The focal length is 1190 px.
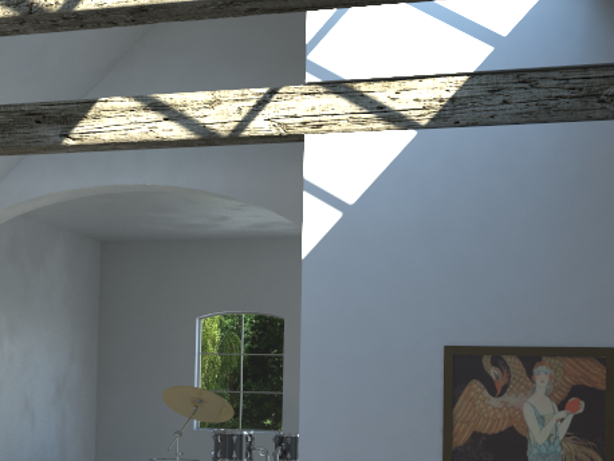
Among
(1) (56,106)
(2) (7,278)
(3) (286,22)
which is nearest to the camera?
(1) (56,106)

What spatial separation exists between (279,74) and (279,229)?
4.67 m

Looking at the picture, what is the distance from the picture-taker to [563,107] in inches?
218

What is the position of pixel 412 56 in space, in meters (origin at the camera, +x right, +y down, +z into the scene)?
(0.48, -0.80, 5.71)

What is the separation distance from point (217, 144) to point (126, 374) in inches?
276

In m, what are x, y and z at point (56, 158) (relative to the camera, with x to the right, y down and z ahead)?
(-1.58, -0.46, 7.45)

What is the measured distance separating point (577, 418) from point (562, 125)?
4.29 ft

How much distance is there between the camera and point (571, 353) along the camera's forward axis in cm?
536

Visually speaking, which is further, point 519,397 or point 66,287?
point 66,287

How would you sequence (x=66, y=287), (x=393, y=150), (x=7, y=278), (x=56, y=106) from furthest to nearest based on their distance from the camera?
(x=66, y=287) → (x=7, y=278) → (x=56, y=106) → (x=393, y=150)

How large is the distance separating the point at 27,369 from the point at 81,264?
5.39 ft

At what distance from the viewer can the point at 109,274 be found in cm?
1280

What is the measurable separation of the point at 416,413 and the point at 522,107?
1.46 metres

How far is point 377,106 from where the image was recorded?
5732 mm

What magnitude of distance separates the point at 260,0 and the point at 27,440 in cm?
802

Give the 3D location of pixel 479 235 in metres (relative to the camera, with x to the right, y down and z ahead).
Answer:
(0.78, 0.03, 5.53)

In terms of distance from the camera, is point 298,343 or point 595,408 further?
point 298,343

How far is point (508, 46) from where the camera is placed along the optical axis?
18.4 ft

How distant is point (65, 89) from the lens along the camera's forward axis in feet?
23.7

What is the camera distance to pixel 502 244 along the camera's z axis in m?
5.50

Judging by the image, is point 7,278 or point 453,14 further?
point 7,278

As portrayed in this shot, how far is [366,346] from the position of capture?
18.3 ft

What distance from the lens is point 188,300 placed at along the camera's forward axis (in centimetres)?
1256
